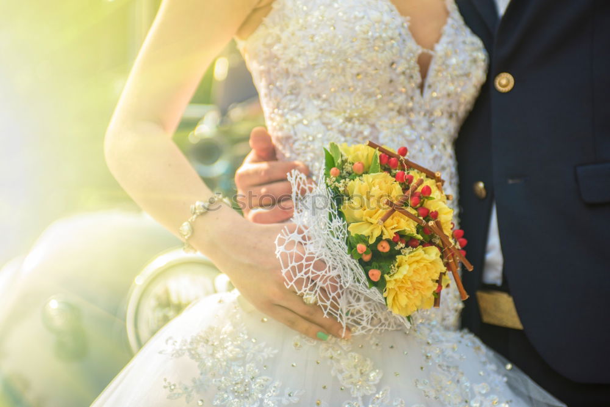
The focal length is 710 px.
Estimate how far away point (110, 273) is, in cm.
115.9
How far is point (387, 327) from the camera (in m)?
0.858
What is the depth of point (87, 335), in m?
1.077
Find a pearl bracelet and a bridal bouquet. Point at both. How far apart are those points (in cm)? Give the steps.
Pearl bracelet: at (195, 213), depth ≈ 85.1 cm
Bridal bouquet: at (371, 237), depth ≈ 75.0 cm
Gap across the image ≈ 20.4 cm
Depth gap = 85.1 - 75.0 = 10.1 cm
Distance = √(gap across the image² + depth gap²) = √(20.4² + 10.1²) = 22.8 cm
